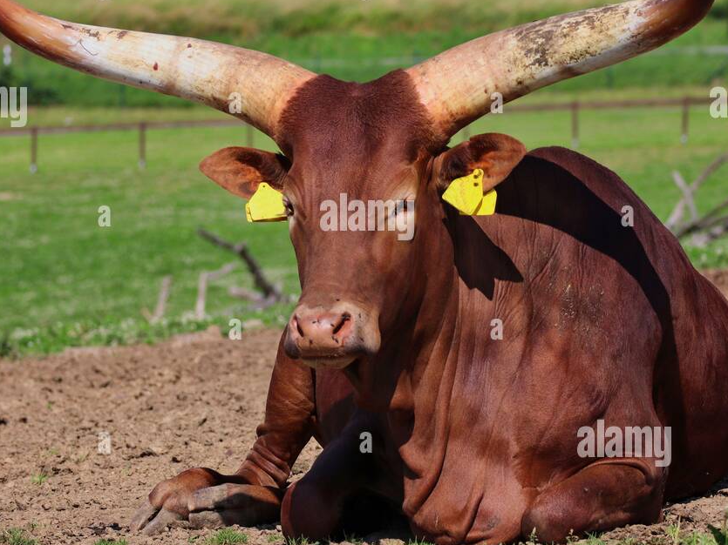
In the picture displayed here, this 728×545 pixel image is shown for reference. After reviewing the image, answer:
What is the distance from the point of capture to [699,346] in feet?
24.6

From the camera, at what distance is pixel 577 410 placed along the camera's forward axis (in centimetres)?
668

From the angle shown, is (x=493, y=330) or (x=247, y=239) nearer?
(x=493, y=330)

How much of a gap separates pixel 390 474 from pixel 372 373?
615 millimetres

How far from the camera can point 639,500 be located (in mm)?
6664

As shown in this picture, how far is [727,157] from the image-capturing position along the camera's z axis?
764 inches

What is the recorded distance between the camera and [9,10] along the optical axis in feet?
22.2

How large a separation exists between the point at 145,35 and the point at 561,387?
8.15ft

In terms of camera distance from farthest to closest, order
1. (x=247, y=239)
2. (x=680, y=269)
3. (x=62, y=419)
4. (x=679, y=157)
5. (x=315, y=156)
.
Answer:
(x=679, y=157) → (x=247, y=239) → (x=62, y=419) → (x=680, y=269) → (x=315, y=156)

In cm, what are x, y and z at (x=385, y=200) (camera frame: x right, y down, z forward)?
(9, -29, 613)

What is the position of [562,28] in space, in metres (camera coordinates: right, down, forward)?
(0.83, -1.02, 6.29)

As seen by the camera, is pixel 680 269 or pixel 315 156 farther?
pixel 680 269

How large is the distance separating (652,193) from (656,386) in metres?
24.2

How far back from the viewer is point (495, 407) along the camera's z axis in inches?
265

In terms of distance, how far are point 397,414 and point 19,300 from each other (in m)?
18.3

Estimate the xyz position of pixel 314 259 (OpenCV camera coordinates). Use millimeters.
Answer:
(-199, -54, 6020)

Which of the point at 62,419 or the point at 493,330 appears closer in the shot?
the point at 493,330

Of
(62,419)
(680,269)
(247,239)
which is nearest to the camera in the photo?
(680,269)

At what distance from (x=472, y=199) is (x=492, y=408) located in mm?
989

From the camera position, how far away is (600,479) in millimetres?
6562

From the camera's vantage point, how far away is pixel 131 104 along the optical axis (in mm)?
67700

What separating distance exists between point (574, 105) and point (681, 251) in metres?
31.4

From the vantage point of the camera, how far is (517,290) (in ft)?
22.6
